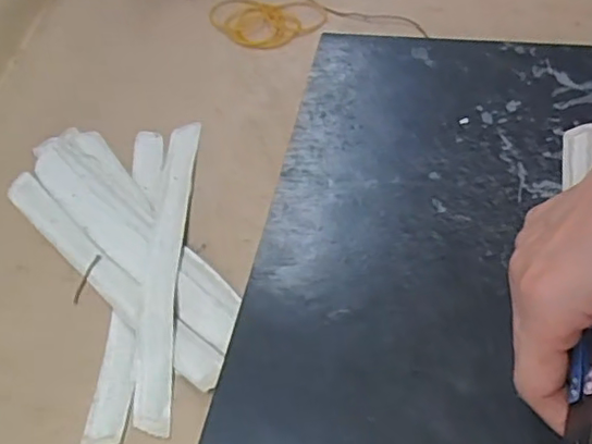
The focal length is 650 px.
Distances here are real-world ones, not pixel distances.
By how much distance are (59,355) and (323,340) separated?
0.136 metres

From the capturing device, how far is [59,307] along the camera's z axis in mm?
352

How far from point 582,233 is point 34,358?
0.265 m

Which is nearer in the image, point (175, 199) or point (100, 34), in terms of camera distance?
point (175, 199)

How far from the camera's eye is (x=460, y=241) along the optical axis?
31.4 centimetres

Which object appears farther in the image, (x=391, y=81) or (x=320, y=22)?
(x=320, y=22)

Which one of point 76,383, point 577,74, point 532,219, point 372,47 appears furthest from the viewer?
point 372,47

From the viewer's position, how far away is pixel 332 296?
30.9 centimetres

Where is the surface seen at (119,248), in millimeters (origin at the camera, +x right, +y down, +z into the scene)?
(-95, 14, 359)

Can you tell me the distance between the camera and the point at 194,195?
38.1cm

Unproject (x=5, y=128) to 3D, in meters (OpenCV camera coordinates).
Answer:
(-0.188, -0.061, 0.432)

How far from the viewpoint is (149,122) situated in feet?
1.362

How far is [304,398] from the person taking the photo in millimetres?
286

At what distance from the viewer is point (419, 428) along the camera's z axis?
271mm

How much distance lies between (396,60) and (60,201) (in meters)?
0.216

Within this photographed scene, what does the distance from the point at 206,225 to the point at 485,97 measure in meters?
0.175

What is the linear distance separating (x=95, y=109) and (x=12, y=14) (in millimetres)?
153

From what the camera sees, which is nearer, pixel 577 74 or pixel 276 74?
pixel 577 74

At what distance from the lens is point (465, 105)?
1.180ft

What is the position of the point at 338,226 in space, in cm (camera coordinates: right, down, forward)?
(2.2, 0.2, 32.9)

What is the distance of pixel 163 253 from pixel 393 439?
156 millimetres

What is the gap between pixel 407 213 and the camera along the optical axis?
326 mm

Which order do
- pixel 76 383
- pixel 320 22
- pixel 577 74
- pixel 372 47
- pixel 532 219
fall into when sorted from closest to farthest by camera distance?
pixel 532 219 → pixel 76 383 → pixel 577 74 → pixel 372 47 → pixel 320 22
